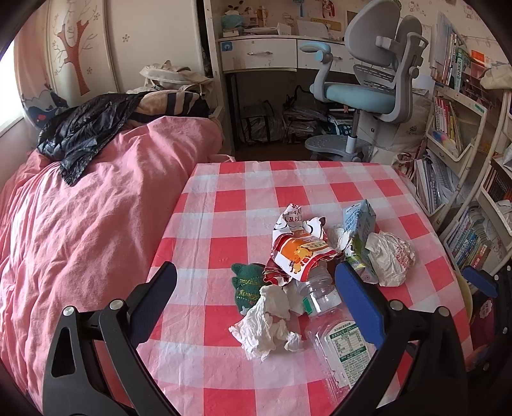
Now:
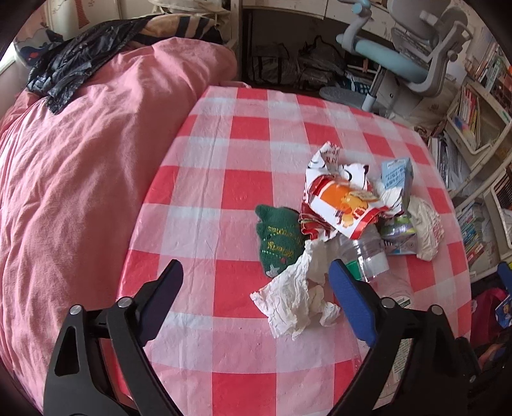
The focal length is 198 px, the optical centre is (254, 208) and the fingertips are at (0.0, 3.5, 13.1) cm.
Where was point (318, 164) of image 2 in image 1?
[281, 225]
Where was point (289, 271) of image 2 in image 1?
[252, 309]
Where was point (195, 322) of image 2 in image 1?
[191, 350]
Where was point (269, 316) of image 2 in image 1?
[242, 343]
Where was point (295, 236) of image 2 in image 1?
[260, 284]
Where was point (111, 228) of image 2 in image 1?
[128, 284]
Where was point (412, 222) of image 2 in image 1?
[370, 256]
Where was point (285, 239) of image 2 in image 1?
[252, 287]
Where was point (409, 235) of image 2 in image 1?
[361, 270]
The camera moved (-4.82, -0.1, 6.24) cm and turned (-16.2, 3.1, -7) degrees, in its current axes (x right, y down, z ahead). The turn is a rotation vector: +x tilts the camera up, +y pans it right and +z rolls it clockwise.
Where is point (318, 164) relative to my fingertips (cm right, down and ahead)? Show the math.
In image 1: (281, 225)
Lens distortion: too large to triangulate
Estimated depth ≈ 21.4 cm
Right of the camera ≈ 7.3 cm
Down from the camera ≈ -5.0 cm
From the fingertips = (right, down, depth) − fingertips = (7.3, -5.0, 21.4) − (0.0, 3.5, 13.1) = (7.3, -8.5, 8.3) cm
Would closing now pinch that exact spot? no
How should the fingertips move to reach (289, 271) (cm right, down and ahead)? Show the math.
In image 1: (252, 309)
Lens distortion: small
Corrected for the turn = (252, 309) rotated by (16.2, -3.1, 7) degrees = (234, 245)
Shift in x = 234 − 289 = -55 px
Pixels from centre = 234 − 254 = -20 px
Depth = (focal length × move right − pixels from centre × move ahead) ÷ shift = (198 × (-4.82) − (-20) × 6.24) ÷ (-55) = (-954.36 − (-124.8)) ÷ (-55) = -829.56 ÷ (-55) = 15.1 cm
Right of the camera ≈ 2.8 cm
Down from the camera ≈ 5.1 cm
From the fingertips = (right, down, depth) − fingertips = (2.8, 5.1, 15.1) − (0.0, 3.5, 13.1) = (2.8, 1.6, 2.0) cm
Would closing now pinch that exact spot? no
